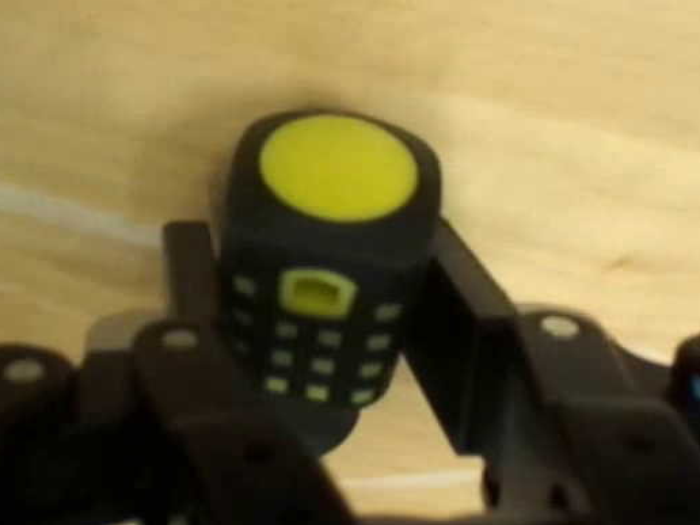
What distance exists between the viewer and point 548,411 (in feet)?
0.359

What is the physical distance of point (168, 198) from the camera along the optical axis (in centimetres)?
16.7

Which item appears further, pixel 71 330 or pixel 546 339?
pixel 71 330

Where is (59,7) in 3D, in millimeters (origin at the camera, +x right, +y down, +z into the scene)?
(-44, -39, 148)

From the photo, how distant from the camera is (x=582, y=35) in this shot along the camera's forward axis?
0.163 meters

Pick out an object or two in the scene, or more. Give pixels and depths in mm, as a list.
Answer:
- yellow end cap (339, 168): 149 mm

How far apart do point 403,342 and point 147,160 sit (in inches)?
2.02

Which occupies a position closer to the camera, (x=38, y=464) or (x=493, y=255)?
(x=38, y=464)

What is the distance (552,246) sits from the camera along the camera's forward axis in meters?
0.182

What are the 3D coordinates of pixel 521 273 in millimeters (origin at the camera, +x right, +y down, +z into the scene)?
(30, 2, 185)

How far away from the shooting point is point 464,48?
161 millimetres

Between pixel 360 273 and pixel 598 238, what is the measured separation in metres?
0.057

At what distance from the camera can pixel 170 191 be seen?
0.545 ft

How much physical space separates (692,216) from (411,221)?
0.061m

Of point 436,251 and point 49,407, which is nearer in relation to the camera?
point 49,407

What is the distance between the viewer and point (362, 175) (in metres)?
0.149

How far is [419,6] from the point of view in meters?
0.156
